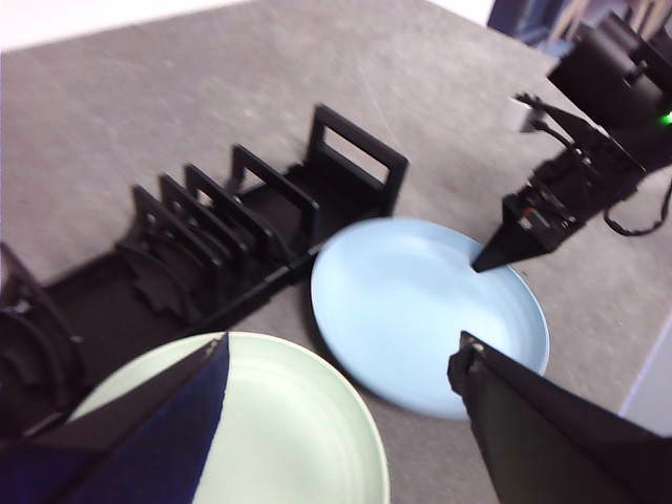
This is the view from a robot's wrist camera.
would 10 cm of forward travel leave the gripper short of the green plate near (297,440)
yes
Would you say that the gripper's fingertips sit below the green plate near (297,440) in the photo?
No.
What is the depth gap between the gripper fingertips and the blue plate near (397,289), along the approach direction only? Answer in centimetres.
28.4 cm or so.
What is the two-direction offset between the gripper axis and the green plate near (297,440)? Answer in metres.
It's 0.032 m left and 0.166 m down in the gripper's frame.
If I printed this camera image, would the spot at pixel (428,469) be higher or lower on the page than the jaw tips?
In the camera image, the spot at pixel (428,469) appears lower than the jaw tips.
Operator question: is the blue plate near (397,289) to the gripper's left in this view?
no
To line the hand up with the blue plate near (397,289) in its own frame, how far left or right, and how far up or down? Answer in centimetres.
In the tool frame, pointing the fingers straight at the blue plate near (397,289) calls for a shift of 4.9 cm right and 11.3 cm down.
